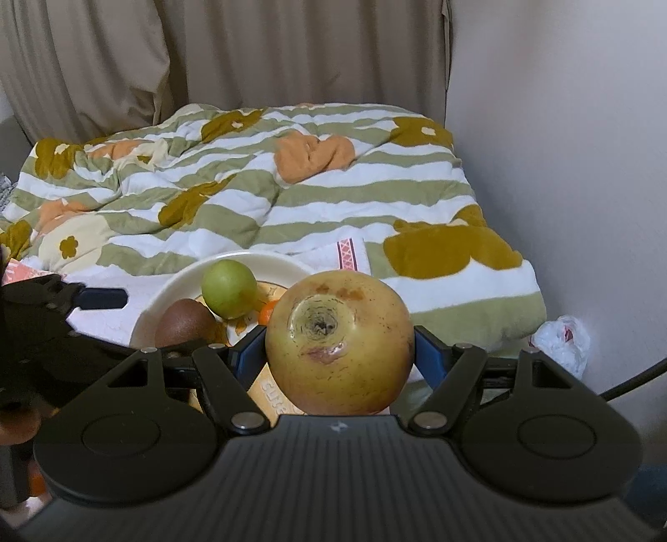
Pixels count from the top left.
[request] Estimate the extra distance from the camera to point (275, 102) compared with point (367, 199). Round it.
[reply] around 0.53 m
[request] Estimate the extra distance from the camera to point (536, 51) compared with point (285, 314). Round it.
[reply] around 0.38 m
[request] Estimate the extra distance from the camera to point (573, 77) compared with point (159, 282). Round it.
[reply] around 0.08 m
[request] what is distance of point (560, 47) to the camera
Round it.
[reply] around 0.42 m
[request] How far is point (367, 199) to point (560, 47)? Round it.
[reply] around 0.59 m
